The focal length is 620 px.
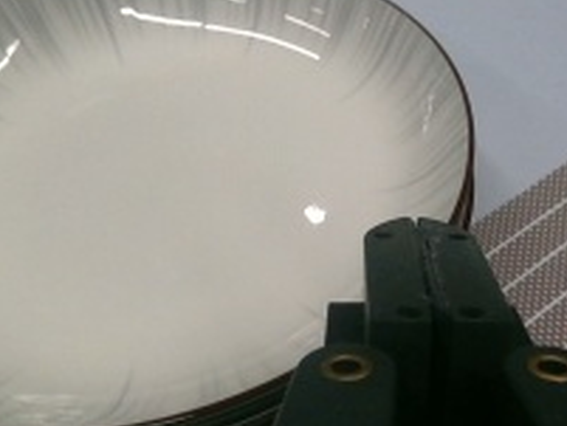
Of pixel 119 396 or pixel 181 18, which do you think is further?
pixel 181 18

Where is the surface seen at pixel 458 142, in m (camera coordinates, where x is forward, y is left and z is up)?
(0.167, -0.049, 0.020)

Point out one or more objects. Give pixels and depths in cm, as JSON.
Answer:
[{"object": "plates", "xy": [119, 173], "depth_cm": 22.4}]

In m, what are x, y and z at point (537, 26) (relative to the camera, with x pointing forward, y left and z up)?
(0.269, -0.114, 0.084)

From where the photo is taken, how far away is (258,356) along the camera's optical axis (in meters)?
0.167

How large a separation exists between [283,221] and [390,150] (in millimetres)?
42

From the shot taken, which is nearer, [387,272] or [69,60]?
[387,272]

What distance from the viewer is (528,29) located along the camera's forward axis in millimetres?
268

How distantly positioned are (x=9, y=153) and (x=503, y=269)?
6.93 inches

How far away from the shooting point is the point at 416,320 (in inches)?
3.04

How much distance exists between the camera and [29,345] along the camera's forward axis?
18.2 cm

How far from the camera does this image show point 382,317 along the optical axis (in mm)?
78

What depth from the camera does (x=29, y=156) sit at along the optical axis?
0.232 m

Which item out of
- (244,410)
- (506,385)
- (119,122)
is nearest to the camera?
(506,385)

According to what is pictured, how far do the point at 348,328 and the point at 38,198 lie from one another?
162 millimetres

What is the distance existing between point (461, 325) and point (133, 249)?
0.145 meters

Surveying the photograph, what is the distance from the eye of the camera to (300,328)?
0.172 meters

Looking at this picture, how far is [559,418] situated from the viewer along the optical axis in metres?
0.058
